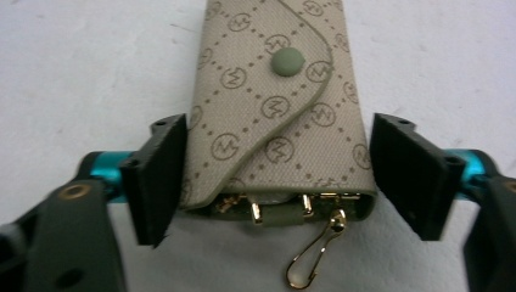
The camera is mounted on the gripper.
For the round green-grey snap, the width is 0.010 m.
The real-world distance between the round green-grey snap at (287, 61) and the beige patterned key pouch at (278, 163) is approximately 0.031 m.
